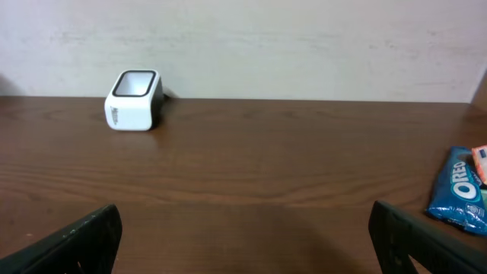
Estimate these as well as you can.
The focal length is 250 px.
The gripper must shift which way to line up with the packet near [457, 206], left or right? Right, as far as I can tell.
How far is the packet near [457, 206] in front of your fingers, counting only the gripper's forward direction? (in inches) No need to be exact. Close to 6 in.
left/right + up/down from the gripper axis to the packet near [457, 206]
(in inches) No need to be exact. The gripper should go 10 in right and 5 in down.
